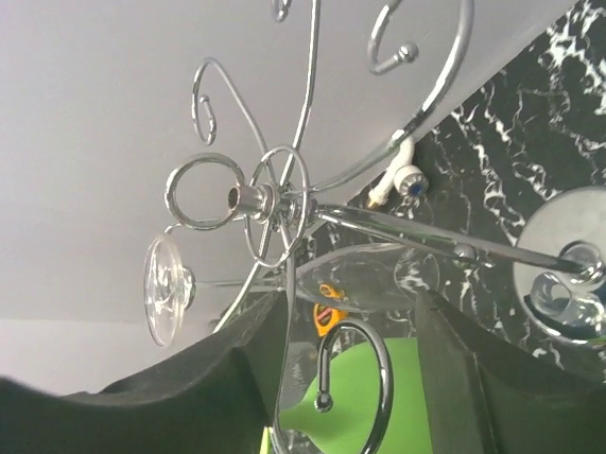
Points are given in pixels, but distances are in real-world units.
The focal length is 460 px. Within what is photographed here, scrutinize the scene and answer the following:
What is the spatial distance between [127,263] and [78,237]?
4.37 inches

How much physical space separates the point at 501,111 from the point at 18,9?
0.47 metres

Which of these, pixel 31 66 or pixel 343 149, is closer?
pixel 31 66

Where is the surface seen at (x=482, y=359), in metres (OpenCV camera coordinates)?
(0.034, 0.025, 0.082)

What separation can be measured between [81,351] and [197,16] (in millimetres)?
778

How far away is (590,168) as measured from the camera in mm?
397

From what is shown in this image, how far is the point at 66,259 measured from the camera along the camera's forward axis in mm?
774

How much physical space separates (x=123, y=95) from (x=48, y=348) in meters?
0.65

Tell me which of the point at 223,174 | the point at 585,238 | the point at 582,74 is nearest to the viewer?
the point at 585,238

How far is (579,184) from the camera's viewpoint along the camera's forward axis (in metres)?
0.40

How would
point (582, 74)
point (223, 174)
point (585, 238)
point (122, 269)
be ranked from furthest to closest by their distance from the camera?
1. point (122, 269)
2. point (223, 174)
3. point (582, 74)
4. point (585, 238)

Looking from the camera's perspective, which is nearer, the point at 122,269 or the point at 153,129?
the point at 153,129

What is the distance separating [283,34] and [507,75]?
250mm

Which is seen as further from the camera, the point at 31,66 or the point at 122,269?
the point at 122,269

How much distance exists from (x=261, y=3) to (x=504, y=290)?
0.36 m

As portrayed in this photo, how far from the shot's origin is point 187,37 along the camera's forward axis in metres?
0.45

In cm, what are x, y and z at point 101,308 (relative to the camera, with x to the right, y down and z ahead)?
(-39.5, 16.1, 95.5)

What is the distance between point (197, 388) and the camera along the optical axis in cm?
7.6

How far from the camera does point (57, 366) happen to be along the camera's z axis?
935 mm

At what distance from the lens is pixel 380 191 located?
620mm

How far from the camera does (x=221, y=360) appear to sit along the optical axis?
0.291 feet

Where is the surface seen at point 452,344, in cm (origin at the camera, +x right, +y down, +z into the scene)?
(3.2, 2.5, 9.5)

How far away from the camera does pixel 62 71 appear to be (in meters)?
0.47
